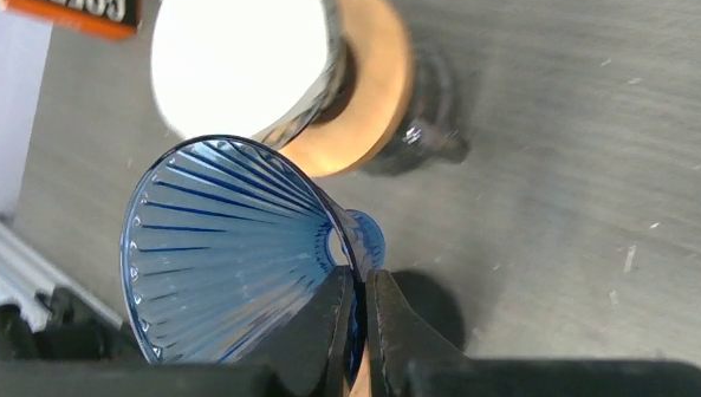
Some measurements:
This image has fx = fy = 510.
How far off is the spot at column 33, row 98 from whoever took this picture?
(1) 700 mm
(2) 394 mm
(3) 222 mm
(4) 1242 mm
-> 1
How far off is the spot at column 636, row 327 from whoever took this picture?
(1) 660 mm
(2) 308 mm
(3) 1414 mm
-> 2
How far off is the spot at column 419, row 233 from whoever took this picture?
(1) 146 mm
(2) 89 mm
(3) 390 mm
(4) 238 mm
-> 3
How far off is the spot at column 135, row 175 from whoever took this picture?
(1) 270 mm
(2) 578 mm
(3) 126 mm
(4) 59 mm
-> 2
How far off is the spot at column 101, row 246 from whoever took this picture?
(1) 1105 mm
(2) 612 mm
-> 2
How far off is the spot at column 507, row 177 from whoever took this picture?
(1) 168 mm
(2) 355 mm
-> 2
